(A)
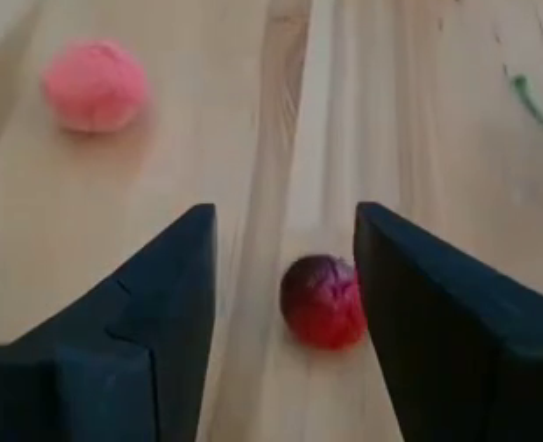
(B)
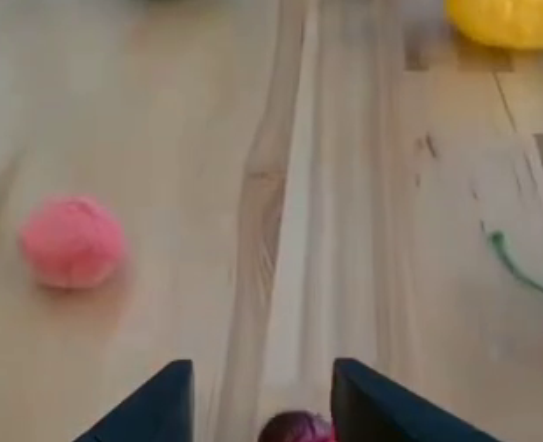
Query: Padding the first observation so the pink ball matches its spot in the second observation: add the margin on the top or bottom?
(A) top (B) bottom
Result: A
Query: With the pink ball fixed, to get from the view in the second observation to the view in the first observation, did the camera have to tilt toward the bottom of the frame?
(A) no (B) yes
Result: B
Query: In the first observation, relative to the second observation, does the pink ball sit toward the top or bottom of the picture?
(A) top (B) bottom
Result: A
